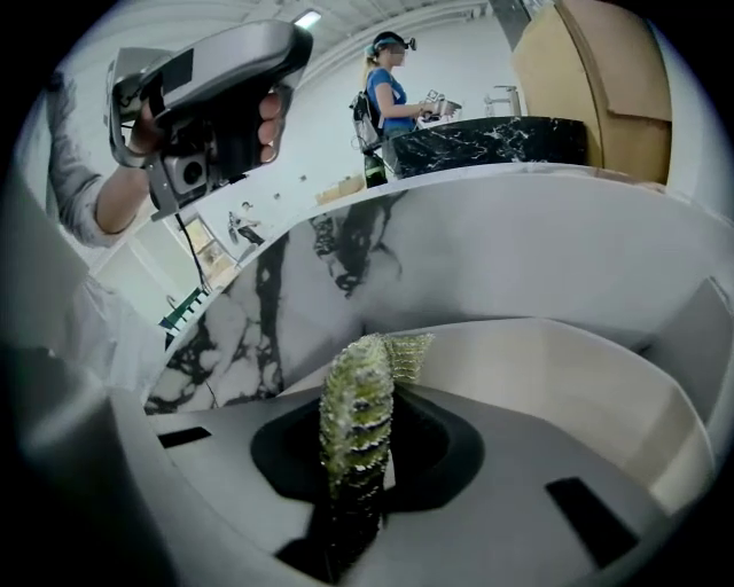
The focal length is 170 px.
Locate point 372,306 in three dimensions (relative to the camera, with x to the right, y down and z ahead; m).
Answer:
(0.000, 0.010, 0.160)

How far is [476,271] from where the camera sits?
0.312 feet

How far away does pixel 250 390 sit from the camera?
89 mm

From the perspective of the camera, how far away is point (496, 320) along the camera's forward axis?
10.6 centimetres

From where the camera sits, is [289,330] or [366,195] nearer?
[366,195]

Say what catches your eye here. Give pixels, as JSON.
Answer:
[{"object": "green-yellow mesh scrubber", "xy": [357, 397]}]

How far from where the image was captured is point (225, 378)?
3.00 inches

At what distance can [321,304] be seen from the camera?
0.141 m

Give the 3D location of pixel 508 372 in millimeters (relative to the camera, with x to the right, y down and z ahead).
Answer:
(98, 55, 101)

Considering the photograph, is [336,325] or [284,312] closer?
[284,312]

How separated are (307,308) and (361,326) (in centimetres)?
7.2

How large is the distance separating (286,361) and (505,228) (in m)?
0.158

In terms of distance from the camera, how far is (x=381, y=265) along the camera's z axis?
11.9 centimetres

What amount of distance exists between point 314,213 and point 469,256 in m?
0.101

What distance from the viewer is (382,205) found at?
8.5 cm

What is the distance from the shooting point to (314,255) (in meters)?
0.132

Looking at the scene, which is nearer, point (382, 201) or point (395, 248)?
point (382, 201)

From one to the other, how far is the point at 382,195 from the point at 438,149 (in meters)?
0.463
